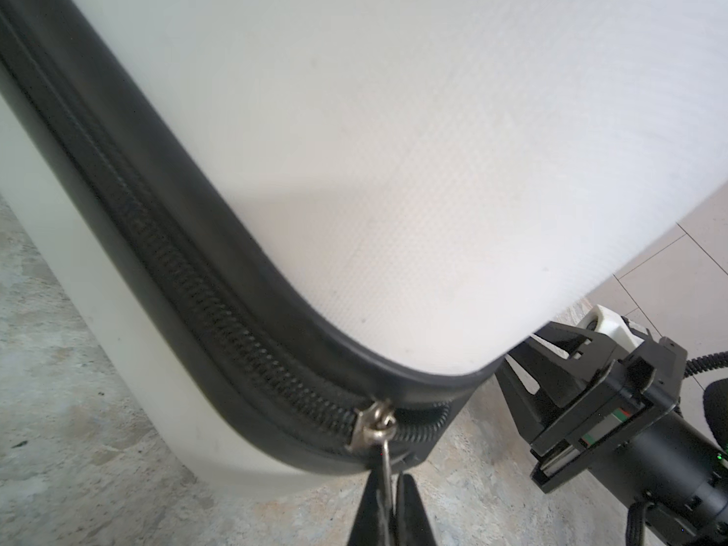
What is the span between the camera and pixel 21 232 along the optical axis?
184 millimetres

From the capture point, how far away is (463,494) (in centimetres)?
20.5

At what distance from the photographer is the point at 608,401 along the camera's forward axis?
16.7 centimetres

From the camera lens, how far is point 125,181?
0.077 metres

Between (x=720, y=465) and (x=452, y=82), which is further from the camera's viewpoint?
(x=720, y=465)

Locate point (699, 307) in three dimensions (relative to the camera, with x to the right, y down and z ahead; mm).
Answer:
(590, 56, 533)

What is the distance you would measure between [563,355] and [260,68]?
0.822 feet

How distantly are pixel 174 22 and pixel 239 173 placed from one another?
0.089 feet

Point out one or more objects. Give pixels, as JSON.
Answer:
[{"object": "zipper slider", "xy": [372, 424]}]

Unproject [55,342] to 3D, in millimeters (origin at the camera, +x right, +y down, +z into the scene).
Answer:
(-142, 31, 160)

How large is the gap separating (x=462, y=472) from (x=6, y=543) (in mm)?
220

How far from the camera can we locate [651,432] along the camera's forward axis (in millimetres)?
162

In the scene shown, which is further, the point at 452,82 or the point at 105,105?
the point at 105,105

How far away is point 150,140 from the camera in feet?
0.233

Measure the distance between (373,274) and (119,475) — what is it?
153 millimetres

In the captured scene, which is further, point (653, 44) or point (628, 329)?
point (628, 329)

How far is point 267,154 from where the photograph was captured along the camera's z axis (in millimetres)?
61

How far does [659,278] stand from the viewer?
580mm
